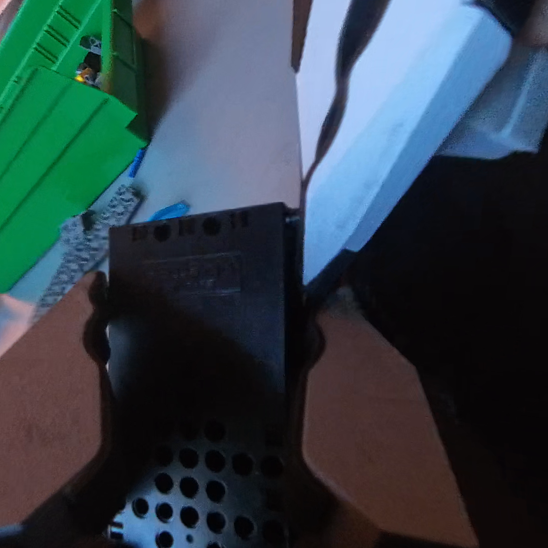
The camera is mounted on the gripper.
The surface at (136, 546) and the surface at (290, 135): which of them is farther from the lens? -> The surface at (290, 135).
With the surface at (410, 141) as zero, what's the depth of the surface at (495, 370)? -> By about 53 mm.
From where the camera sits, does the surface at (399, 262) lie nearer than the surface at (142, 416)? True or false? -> False.
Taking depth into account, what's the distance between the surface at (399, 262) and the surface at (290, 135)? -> roughly 103 mm
